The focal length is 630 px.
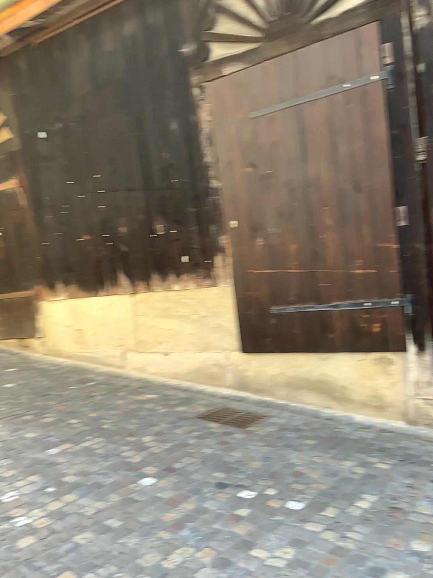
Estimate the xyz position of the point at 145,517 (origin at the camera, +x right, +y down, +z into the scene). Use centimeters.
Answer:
(-38, 122, 331)

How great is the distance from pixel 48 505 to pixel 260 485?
1.22 metres

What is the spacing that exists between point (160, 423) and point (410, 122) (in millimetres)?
2839

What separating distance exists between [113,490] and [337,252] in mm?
2406

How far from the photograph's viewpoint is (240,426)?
4.72 meters

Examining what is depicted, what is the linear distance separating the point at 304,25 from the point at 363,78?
2.19 ft

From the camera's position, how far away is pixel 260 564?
2.83 metres

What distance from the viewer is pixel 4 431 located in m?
4.68

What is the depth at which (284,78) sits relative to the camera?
4925 millimetres

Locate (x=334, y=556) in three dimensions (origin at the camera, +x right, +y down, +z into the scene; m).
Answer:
(0.55, 1.25, 2.88)

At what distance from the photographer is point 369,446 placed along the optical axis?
165 inches

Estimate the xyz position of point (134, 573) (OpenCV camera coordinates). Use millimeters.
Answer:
(-372, 1281, 2786)

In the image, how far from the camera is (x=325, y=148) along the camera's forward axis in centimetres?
476

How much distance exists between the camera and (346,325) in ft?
15.8

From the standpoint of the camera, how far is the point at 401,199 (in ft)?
14.5

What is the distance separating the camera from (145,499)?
11.5 ft
